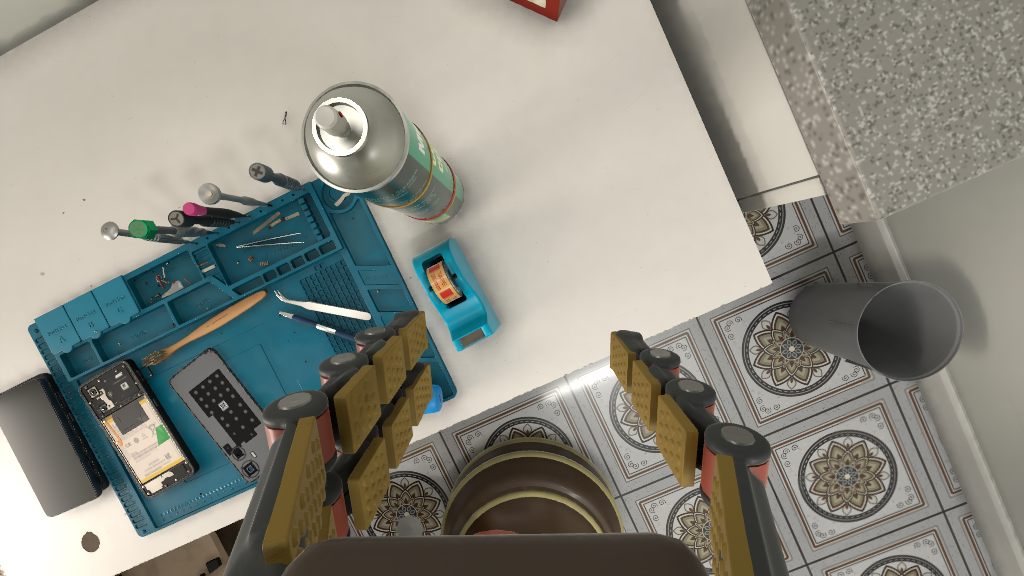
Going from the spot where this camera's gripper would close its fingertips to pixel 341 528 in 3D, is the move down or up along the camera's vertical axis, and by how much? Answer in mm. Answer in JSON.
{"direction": "down", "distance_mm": 32}

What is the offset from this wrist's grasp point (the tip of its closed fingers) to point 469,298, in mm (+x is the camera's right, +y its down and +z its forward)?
(-49, -23, 244)

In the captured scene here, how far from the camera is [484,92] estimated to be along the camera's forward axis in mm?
429

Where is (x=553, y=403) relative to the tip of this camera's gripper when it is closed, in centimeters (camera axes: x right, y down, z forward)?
(12.9, 33.4, 105.1)

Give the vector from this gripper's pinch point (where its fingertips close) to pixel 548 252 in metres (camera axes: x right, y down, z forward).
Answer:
(0.039, -0.075, 0.274)

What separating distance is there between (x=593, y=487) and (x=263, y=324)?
3.196 feet

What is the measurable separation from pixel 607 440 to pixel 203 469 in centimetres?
104.6

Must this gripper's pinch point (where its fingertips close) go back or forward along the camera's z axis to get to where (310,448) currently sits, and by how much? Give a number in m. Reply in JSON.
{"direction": "back", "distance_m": 0.082}

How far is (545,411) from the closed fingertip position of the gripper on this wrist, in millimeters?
1119

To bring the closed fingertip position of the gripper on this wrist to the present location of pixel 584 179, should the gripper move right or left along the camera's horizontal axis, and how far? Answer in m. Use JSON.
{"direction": "right", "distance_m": 0.079}

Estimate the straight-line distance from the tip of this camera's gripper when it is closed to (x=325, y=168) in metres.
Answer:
0.166

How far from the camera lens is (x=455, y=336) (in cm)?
40.2

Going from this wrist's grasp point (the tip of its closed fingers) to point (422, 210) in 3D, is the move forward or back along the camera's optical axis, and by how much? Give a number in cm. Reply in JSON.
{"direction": "forward", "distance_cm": 17.4}

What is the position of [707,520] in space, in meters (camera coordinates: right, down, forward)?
(0.626, 0.744, 1.223)

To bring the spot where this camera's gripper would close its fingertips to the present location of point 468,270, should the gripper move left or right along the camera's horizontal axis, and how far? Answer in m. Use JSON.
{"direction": "left", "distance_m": 0.051}

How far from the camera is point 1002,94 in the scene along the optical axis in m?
0.297

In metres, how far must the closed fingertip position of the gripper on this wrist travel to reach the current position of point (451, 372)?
0.305

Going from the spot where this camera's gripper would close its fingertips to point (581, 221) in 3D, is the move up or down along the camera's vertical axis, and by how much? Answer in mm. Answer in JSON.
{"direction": "up", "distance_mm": 110}

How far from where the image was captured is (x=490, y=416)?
1.228 metres

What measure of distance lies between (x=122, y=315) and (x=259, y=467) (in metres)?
0.242
